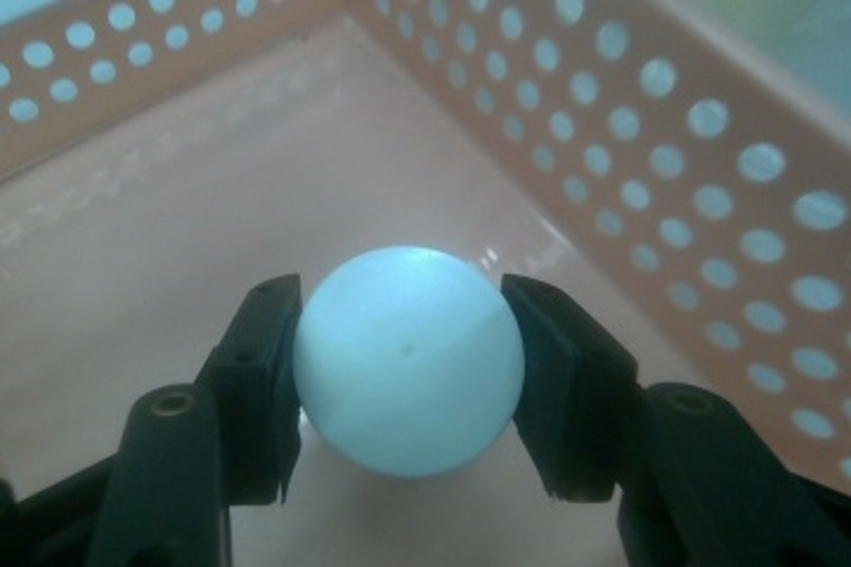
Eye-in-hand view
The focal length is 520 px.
1. I'm wondering whether the white ball is less wide than 0.9 in.
no
